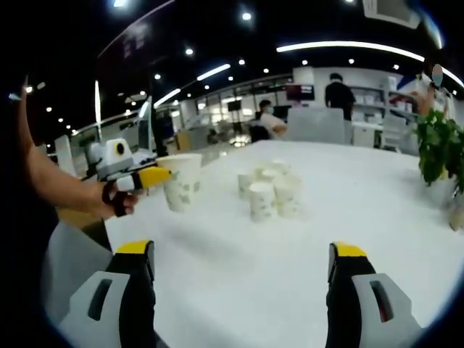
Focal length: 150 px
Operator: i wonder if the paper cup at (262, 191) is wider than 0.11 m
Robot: No.
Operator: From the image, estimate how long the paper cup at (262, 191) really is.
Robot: 0.087 m.
